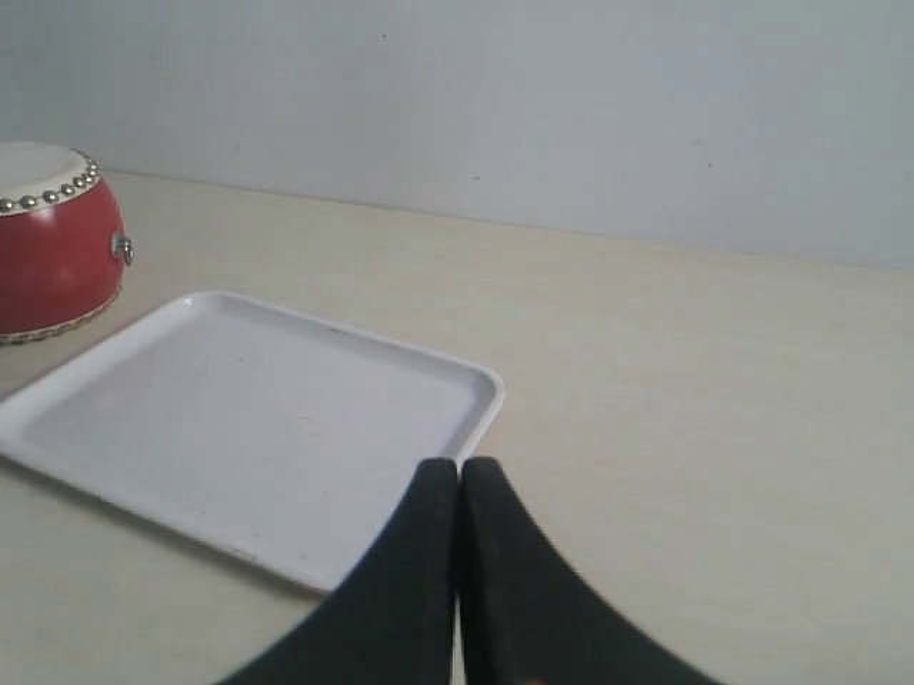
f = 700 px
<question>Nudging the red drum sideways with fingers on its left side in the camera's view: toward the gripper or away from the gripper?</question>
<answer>toward the gripper</answer>
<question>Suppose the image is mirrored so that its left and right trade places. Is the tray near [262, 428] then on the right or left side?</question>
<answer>right</answer>
